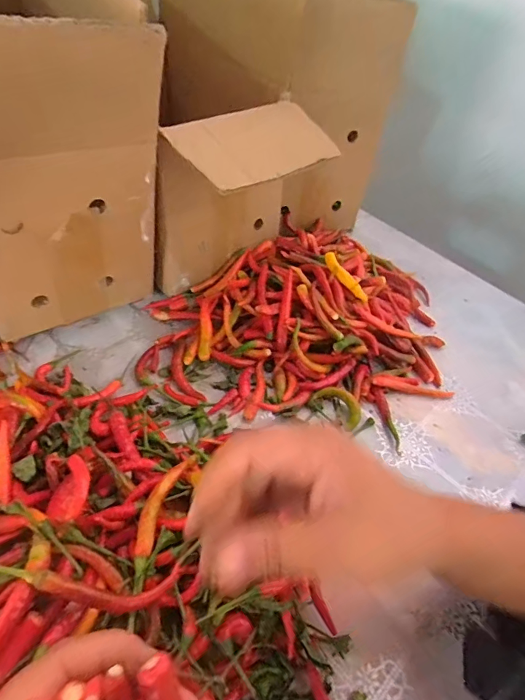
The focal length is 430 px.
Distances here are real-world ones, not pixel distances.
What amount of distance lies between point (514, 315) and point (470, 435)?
7.72 inches

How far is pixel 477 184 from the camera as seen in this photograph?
801mm

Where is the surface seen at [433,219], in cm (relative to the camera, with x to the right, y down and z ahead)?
(40.4, -30.9, 101.1)

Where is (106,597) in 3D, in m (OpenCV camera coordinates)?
(-0.083, 0.131, 0.226)

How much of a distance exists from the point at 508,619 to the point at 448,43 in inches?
35.38

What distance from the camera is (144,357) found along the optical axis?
403mm

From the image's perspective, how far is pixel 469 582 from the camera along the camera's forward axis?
244mm

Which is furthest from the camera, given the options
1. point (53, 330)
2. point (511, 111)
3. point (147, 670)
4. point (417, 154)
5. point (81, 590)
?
point (417, 154)

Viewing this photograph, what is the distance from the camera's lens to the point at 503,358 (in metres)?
0.465

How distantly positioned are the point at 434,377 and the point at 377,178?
34.44 inches

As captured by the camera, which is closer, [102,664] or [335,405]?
[102,664]

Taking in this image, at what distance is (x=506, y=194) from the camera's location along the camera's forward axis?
711 millimetres

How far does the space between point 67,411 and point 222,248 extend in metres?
0.238

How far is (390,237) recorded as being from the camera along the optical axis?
24.88 inches

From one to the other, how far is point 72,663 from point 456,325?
45.7 centimetres

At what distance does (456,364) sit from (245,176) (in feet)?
0.918

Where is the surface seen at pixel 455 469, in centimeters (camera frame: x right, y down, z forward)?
(16.3, 10.0, 36.1)

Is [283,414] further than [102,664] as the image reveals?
Yes

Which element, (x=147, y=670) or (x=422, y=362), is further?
(x=422, y=362)

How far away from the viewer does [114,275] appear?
0.401 meters

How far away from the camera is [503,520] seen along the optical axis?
0.798 feet

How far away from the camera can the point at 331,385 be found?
39.9 centimetres

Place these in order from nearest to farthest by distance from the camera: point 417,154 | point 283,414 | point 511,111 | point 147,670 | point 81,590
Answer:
point 147,670, point 81,590, point 283,414, point 511,111, point 417,154
